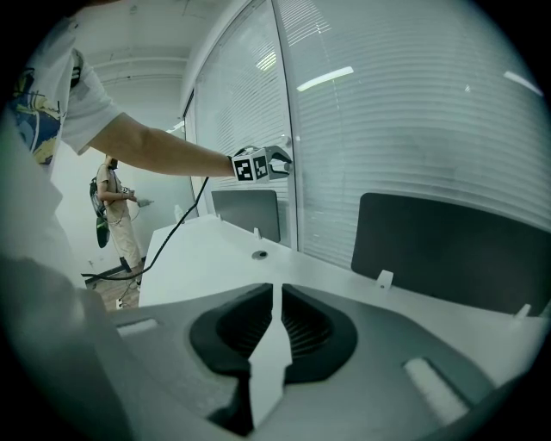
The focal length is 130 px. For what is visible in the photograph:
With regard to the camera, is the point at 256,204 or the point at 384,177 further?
the point at 256,204

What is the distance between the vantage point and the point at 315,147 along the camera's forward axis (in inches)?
13.41

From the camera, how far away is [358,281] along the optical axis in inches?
12.01

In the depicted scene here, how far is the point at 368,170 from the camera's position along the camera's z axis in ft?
0.87

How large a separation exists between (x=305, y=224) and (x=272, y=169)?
21.2 centimetres

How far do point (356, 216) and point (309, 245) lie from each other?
0.630 feet

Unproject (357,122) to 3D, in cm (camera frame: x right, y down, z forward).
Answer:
(19.8, -23.6, 24.3)

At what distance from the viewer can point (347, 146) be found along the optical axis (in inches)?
11.09

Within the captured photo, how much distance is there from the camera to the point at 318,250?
426mm

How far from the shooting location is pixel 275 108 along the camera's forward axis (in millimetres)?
383

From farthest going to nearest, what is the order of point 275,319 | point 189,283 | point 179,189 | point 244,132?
point 179,189
point 244,132
point 189,283
point 275,319

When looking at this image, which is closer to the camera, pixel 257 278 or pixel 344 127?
pixel 344 127

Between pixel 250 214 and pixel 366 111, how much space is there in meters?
0.58

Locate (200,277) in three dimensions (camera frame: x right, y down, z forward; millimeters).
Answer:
(-257, 196, 382)

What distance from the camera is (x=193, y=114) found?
1022 millimetres

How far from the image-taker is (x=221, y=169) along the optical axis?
317mm

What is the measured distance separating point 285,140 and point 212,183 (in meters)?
0.84
